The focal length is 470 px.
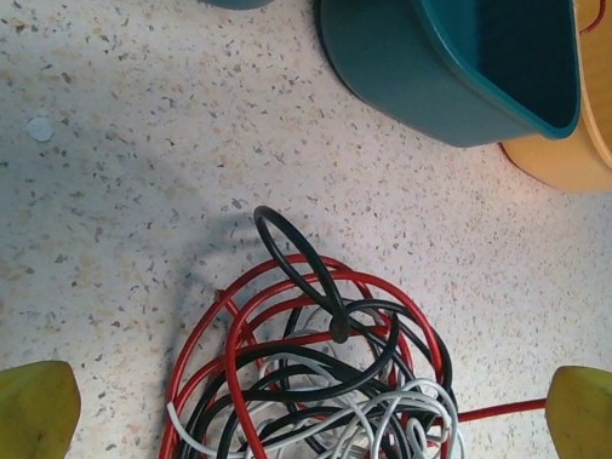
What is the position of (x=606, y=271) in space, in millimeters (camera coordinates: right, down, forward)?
(284, 40, 445)

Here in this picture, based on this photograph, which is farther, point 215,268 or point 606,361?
point 606,361

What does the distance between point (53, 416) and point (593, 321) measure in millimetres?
435

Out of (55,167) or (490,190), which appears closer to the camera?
(55,167)

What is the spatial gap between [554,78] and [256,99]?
0.626ft

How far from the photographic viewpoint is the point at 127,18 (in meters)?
0.17

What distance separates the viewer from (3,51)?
13.9 centimetres

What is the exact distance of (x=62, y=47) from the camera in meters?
0.15

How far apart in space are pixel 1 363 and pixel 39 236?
0.04 meters

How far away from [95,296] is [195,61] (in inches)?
3.80

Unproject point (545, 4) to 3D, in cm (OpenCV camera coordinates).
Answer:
(15.2, -14.3, 29.3)

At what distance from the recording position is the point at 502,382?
295 mm

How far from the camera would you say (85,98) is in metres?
0.15

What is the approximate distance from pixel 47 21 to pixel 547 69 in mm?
268

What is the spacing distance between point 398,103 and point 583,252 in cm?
28.4

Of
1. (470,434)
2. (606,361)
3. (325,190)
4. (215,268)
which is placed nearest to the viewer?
(215,268)

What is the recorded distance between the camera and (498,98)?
0.20 metres

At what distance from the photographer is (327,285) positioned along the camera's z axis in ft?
0.48

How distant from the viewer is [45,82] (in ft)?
0.48

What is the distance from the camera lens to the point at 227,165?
0.610 feet

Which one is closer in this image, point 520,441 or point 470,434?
point 470,434

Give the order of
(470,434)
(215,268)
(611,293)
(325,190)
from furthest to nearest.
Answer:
(611,293), (470,434), (325,190), (215,268)

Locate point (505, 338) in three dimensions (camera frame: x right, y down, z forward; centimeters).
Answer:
(12.9, 7.0, 30.6)
